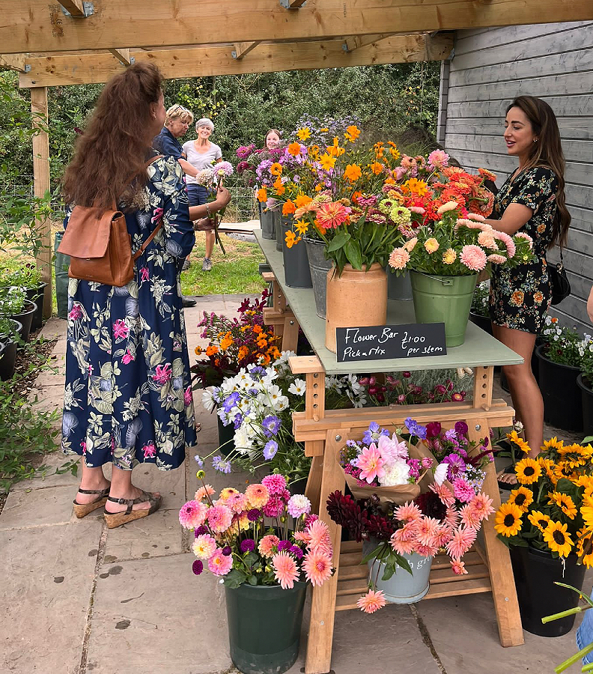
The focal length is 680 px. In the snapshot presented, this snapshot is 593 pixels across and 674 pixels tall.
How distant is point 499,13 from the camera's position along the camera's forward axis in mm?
3574

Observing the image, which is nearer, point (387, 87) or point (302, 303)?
point (302, 303)

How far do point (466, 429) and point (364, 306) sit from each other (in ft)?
1.63

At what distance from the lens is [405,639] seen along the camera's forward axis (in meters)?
2.23

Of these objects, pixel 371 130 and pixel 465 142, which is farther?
pixel 465 142

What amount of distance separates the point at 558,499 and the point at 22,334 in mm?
3911

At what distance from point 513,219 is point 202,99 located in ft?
42.3

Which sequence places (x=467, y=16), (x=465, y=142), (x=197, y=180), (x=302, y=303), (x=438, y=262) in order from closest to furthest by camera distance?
1. (x=438, y=262)
2. (x=302, y=303)
3. (x=197, y=180)
4. (x=467, y=16)
5. (x=465, y=142)

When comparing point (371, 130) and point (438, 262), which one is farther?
point (371, 130)

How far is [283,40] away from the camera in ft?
11.9

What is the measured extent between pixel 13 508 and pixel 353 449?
1.84 metres

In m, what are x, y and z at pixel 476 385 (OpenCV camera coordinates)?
(0.56, 0.15, 2.12)

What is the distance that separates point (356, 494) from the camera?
201 centimetres

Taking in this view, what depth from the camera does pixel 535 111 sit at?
2.81 m

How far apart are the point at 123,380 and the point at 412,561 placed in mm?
1288

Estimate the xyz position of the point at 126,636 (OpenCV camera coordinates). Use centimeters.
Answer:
(-56, 99, 224)

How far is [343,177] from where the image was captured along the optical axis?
2074mm

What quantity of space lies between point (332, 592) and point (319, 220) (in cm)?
112

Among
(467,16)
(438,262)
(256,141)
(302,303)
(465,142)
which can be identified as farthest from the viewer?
(256,141)

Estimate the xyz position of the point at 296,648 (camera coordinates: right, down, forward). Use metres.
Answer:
(0.00, 0.97, 2.12)

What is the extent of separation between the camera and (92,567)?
8.55ft

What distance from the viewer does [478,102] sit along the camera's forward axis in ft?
19.2

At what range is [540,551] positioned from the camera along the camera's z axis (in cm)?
215
